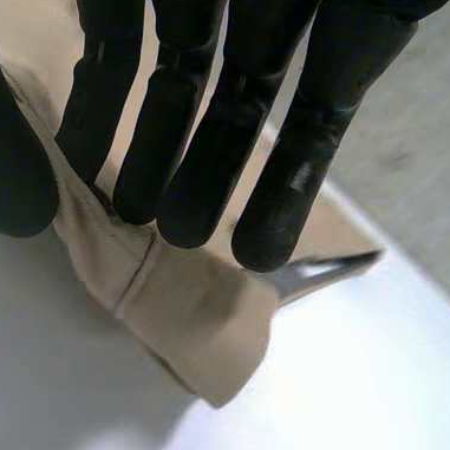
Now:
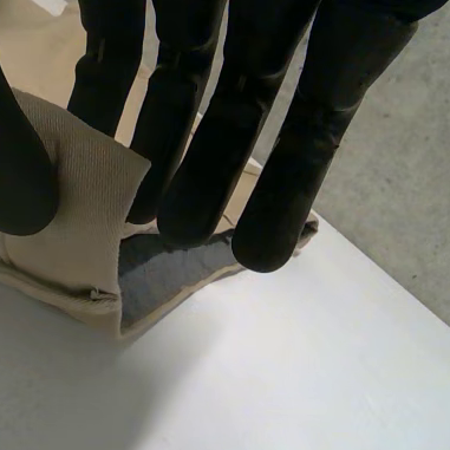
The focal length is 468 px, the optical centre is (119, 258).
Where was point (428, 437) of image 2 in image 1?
out of view
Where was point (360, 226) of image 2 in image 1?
[423, 244]
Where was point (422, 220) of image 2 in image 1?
out of view
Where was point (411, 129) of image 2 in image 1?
out of view
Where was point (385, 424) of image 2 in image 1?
out of view
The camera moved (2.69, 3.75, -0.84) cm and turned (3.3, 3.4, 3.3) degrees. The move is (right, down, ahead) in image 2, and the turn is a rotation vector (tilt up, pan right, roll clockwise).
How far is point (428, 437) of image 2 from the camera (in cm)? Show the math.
Same point in image 1: out of view, so can't triangulate
Estimated depth ≈ 28.9 cm
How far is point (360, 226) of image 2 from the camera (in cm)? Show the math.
Same point in image 1: (423, 244)
Lens distortion: small
With the camera's turn undone = (423, 244) rotated by (-3.3, -3.4, -3.3) degrees = (384, 255)
Parallax in y = 255 - 226 = 29 px
Pixels from centre = 255 - 258 = -3 px
Depth = (focal length * move down - pixels from centre * move ahead) / parallax = (468 * 3.75 - (-3) * (-0.84)) / 29 = (1755 - 2.52) / 29 = 1752.48 / 29 = 60.4 cm
